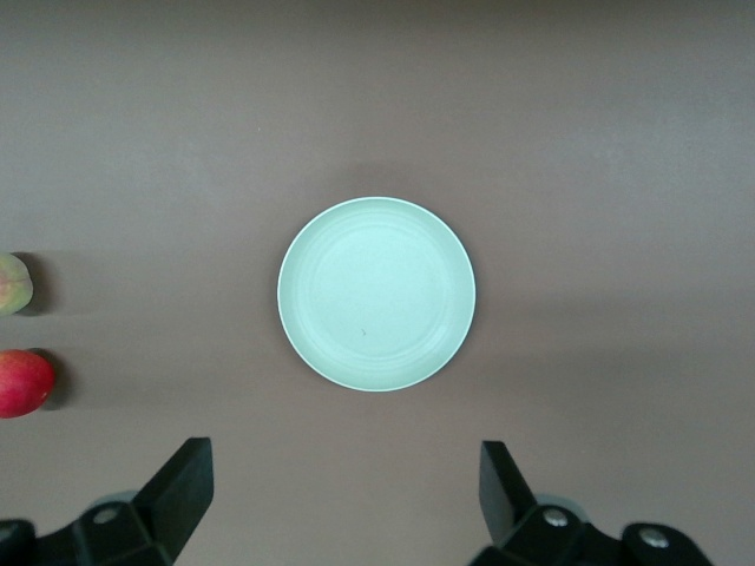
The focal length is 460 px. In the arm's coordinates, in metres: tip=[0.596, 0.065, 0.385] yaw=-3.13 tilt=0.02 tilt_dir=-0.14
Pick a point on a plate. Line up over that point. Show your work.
Plate: pixel (375, 280)
Where the gripper would land: (375, 299)
Offset right in the picture ≈ 0.001 m
Offset up in the picture ≈ 0.023 m
Picture right, in the arm's axes = (cos(yaw), sin(yaw)) = (cos(-3.13), sin(-3.13)) = (-1.000, -0.012)
Picture up, in the arm's axes = (-sin(yaw), cos(yaw)) = (0.012, -1.000)
Move = offset right × picture right + offset up × picture up = 0.001 × (-1.000, -0.012) + 0.023 × (0.012, -1.000) = (-0.001, -0.023) m
Goal = tip + move = (0.596, 0.065) + (-0.001, -0.023) = (0.595, 0.042) m
Distance to move = √((-0.001)² + (-0.023)²) = 0.023 m
Lined up before moving (within 0.02 m)? 0.023 ≥ 0.02, so no
